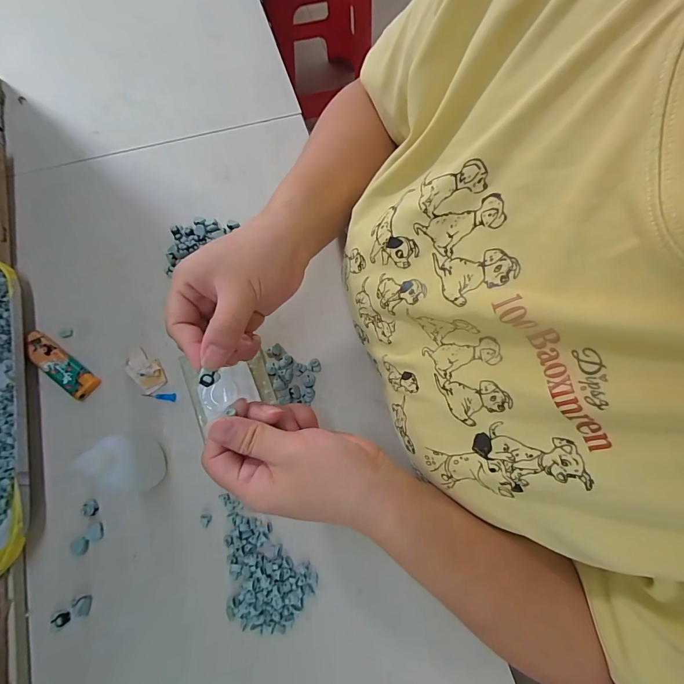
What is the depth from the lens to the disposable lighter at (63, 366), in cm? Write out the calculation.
Opposite edges: (26, 337), (92, 392)
True size across the line of sight ≈ 7.6 cm
Apparent size = sqrt((92 - 26)^2 + (392 - 337)^2) = 86 px
Focal length ≈ 350 px
Depth = focal length * true size / apparent size = 350 * 7.6 / 86 = 30.9 cm
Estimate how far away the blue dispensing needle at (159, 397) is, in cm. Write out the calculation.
Opposite edges: (143, 396), (177, 396)
True size across the line of sight ≈ 3.0 cm
Apparent size = 177 - 143 = 34 px
Depth = focal length * true size / apparent size = 350 * 3.0 / 34 = 30.9 cm
